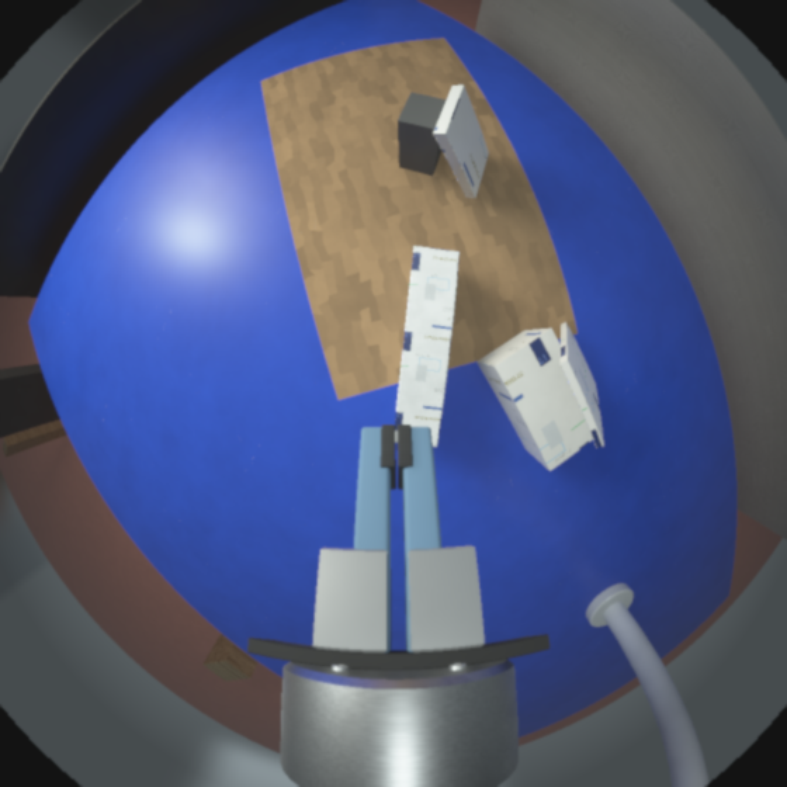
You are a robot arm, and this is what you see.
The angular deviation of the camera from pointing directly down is 9°.
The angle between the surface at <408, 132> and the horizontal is 90°.
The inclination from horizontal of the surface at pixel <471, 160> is 65°.
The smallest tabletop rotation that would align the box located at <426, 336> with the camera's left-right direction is 84°.
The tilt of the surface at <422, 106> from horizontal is 0°.
